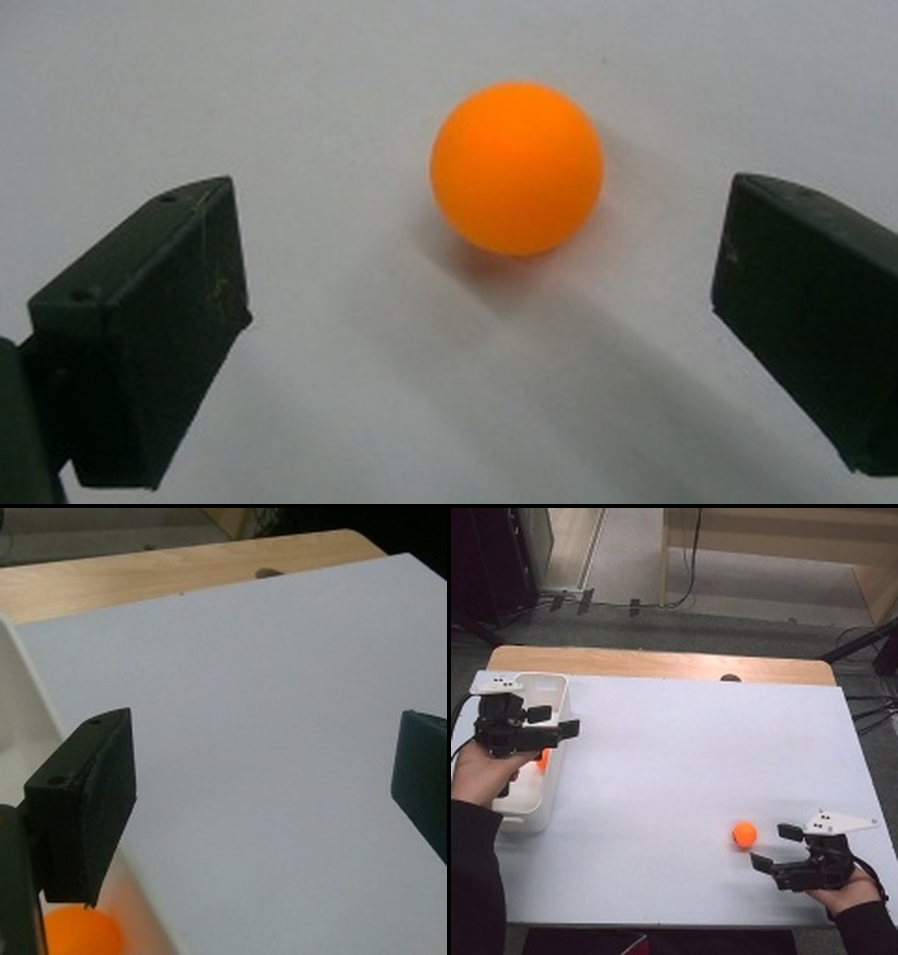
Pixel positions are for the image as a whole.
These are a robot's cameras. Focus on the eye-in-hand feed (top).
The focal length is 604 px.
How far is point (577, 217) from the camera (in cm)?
13.2
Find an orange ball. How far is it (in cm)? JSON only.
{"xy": [516, 167], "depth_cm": 12.7}
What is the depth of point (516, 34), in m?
0.189
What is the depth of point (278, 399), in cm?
14.7
